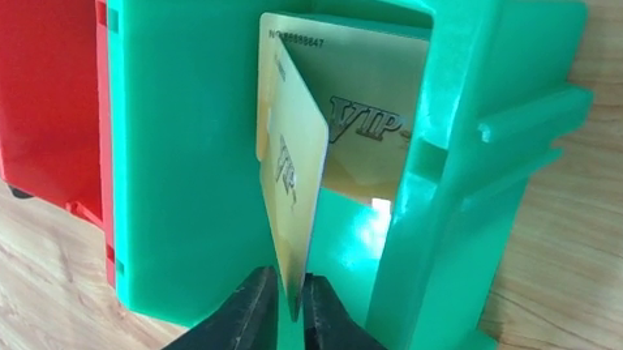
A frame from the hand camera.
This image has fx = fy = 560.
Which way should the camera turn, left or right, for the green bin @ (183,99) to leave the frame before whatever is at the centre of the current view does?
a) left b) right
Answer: b) right
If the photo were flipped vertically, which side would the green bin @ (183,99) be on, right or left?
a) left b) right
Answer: a) left
